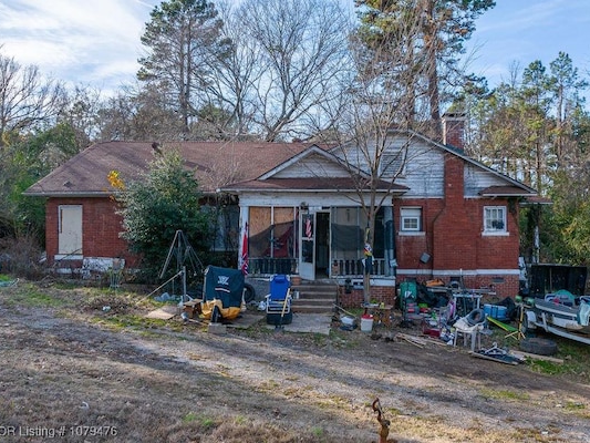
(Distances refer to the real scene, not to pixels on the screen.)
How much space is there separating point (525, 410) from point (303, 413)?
140 inches

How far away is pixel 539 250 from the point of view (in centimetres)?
2071

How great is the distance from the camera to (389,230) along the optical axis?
51.6 ft

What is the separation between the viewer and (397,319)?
1438cm

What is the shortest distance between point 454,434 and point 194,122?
2853 centimetres

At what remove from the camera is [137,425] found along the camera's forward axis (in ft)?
17.9

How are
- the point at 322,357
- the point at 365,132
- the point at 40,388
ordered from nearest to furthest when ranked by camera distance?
the point at 40,388 → the point at 322,357 → the point at 365,132

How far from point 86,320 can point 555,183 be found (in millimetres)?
23231

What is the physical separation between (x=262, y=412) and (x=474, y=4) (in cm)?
2404

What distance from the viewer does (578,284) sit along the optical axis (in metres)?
17.1

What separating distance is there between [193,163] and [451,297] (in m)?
11.0

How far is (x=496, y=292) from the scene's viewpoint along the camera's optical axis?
17492 millimetres

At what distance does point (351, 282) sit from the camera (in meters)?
15.6

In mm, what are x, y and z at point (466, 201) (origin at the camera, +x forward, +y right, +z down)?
(17478, 5916, -705)

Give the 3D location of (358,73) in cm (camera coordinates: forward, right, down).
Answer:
(1459, 181, -422)

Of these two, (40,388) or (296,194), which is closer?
(40,388)

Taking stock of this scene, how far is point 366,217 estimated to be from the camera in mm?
14964

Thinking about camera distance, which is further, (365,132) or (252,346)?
(365,132)

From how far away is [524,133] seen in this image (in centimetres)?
3116

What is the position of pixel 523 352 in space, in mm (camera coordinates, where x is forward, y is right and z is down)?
(11614, 5242, 3016)

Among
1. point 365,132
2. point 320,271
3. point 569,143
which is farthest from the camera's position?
point 569,143

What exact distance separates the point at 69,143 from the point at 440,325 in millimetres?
26205

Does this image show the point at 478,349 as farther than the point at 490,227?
No
